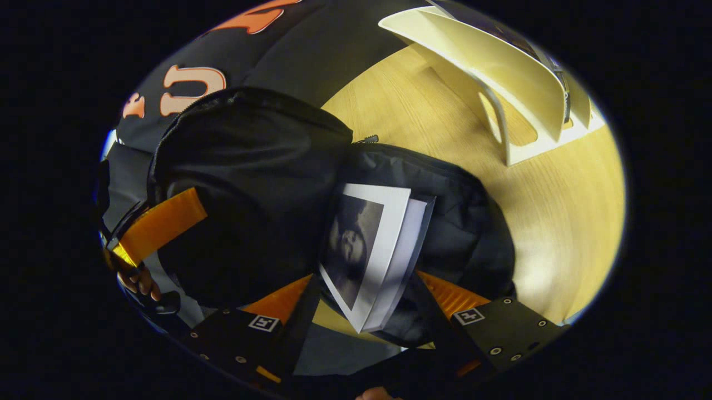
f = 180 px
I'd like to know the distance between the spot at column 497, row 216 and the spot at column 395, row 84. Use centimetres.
36.7 cm.

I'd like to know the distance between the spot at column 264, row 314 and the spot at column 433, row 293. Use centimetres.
9.4 cm.

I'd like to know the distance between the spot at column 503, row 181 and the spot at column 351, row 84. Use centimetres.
54.4 cm.

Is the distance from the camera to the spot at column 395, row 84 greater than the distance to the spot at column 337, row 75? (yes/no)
No.

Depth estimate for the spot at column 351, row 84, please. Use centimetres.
44.9 cm.

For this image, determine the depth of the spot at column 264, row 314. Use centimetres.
6.1 cm.

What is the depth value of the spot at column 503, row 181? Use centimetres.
14.6 cm.

